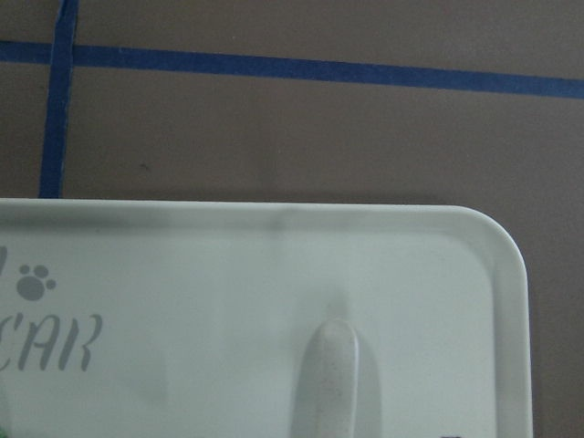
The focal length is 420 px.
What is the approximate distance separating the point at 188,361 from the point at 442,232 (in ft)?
0.415

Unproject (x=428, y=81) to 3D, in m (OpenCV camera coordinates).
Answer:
(0.065, -0.067, 0.203)

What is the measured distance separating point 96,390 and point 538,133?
0.765 feet

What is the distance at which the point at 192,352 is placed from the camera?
0.599ft

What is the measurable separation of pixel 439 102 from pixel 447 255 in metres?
0.073

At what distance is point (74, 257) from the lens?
0.183 meters

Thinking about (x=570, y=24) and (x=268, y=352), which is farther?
(x=570, y=24)

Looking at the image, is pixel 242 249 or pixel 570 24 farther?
pixel 570 24

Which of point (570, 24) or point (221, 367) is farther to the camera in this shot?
point (570, 24)

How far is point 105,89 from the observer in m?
0.192

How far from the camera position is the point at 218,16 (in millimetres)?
198

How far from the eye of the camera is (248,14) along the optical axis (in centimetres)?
19.9

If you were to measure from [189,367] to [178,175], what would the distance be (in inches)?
3.30

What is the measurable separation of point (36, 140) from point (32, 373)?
0.328 ft

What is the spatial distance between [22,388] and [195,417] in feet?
0.239

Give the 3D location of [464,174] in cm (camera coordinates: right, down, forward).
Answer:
(8.1, -2.2, 20.0)

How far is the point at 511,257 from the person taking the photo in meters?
0.189

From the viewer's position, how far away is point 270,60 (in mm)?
198

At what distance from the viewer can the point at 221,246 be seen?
7.40 inches

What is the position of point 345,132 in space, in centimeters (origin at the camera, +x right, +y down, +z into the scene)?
(2.5, -4.1, 19.8)

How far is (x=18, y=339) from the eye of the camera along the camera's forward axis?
17.7cm
